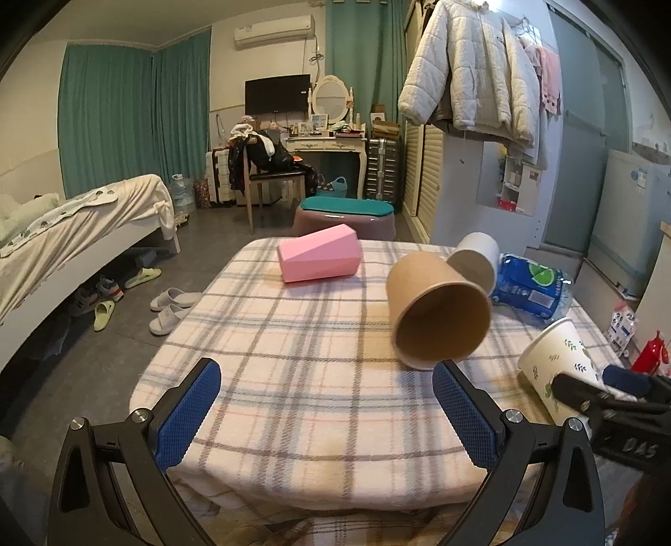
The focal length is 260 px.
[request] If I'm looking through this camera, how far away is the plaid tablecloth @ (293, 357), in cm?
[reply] 22.8 centimeters
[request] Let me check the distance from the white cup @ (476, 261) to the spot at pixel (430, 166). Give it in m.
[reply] 1.443 meters
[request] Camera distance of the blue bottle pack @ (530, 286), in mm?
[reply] 242 millimeters
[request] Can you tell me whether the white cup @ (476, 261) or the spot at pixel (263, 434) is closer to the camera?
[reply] the spot at pixel (263, 434)
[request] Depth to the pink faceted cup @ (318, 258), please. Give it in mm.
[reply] 312 millimeters
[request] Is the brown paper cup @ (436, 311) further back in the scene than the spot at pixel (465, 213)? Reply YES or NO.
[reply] NO
